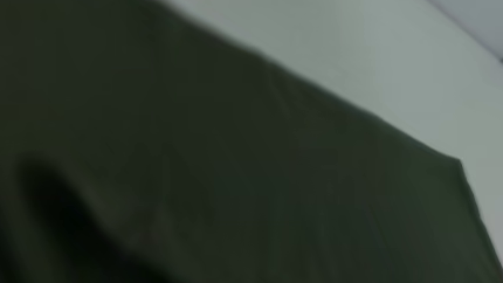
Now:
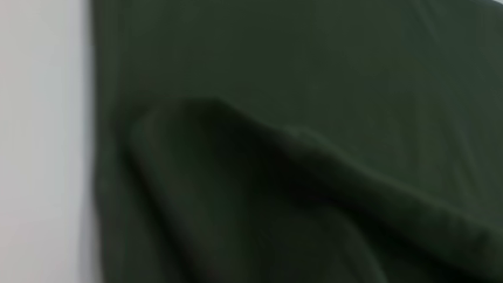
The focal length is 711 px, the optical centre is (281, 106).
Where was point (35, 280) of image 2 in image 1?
out of view
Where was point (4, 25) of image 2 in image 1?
out of view
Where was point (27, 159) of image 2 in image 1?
out of view
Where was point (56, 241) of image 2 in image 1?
out of view
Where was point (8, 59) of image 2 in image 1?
out of view
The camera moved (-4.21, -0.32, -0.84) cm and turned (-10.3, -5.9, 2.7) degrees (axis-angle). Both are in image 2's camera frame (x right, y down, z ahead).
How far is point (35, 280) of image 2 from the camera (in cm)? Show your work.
Same point in image 1: out of view, so can't triangulate
Depth ≈ 22.7 cm
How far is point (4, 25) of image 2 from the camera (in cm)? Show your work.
Same point in image 1: out of view, so can't triangulate
Depth ≈ 27.0 cm
